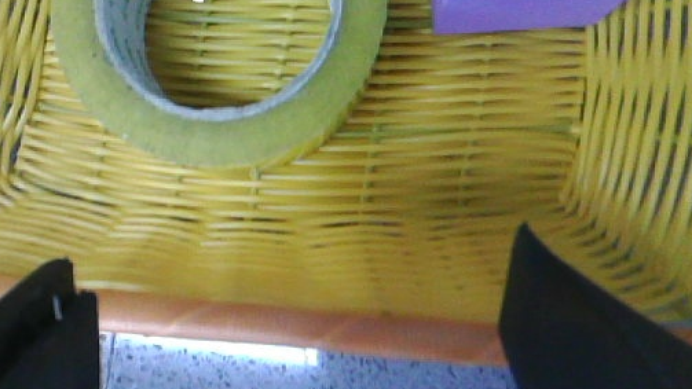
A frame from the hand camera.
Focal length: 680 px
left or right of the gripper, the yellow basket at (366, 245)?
Pretty sure it's right.

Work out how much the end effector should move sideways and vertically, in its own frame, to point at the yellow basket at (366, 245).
Move 2.6 centimetres to the right and 5.5 centimetres down.

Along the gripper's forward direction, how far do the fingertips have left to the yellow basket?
That'd be 11.1 centimetres.

